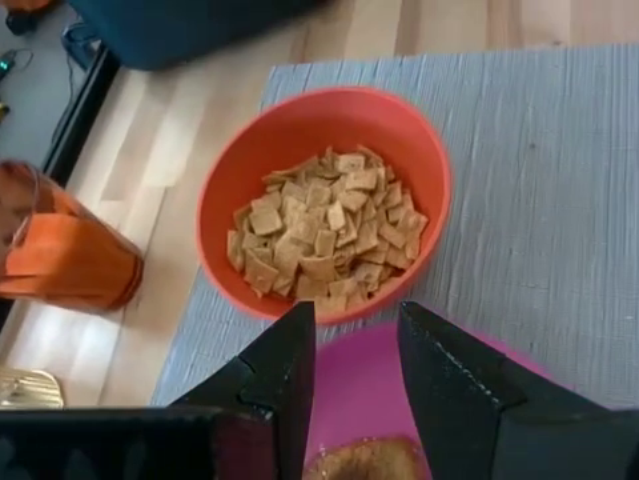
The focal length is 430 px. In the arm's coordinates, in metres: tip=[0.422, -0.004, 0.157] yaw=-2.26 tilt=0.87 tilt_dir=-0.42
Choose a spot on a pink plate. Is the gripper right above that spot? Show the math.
Pink plate: at (360, 408)
Where the gripper would land: (423, 403)
Offset right in the image ≈ -0.036 m
Offset up in the image ≈ -0.002 m
Image right, in the arm's axes = (cos(yaw), sin(yaw)) = (cos(-2.26), sin(-2.26)) = (-0.636, -0.772)
Image up, in the arm's axes = (-sin(yaw), cos(yaw)) = (0.772, -0.636)
Move = offset right × image right + offset up × image up = -0.036 × (-0.636, -0.772) + (-0.002) × (0.772, -0.636) = (0.021, 0.029) m
Target = tip + move = (0.422, -0.004) + (0.021, 0.029) = (0.443, 0.025) m
Distance to move = √(0.021² + 0.029²) = 0.036 m
Lined up (within 0.02 m)? 0.036 ≥ 0.02, so no
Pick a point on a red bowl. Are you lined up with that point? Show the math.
Red bowl: at (345, 118)
Where the gripper would land: (423, 403)
Offset right in the image ≈ -0.025 m
Offset up in the image ≈ 0.171 m
Image right, in the arm's axes = (cos(yaw), sin(yaw)) = (cos(-2.26), sin(-2.26)) = (-0.636, -0.772)
Image up, in the arm's axes = (-sin(yaw), cos(yaw)) = (0.772, -0.636)
Move = offset right × image right + offset up × image up = -0.025 × (-0.636, -0.772) + 0.171 × (0.772, -0.636) = (0.148, -0.089) m
Target = tip + move = (0.422, -0.004) + (0.148, -0.089) = (0.570, -0.093) m
Distance to move = √(0.148² + (-0.089)²) = 0.173 m
Lined up (within 0.02 m)? 0.173 ≥ 0.02, so no
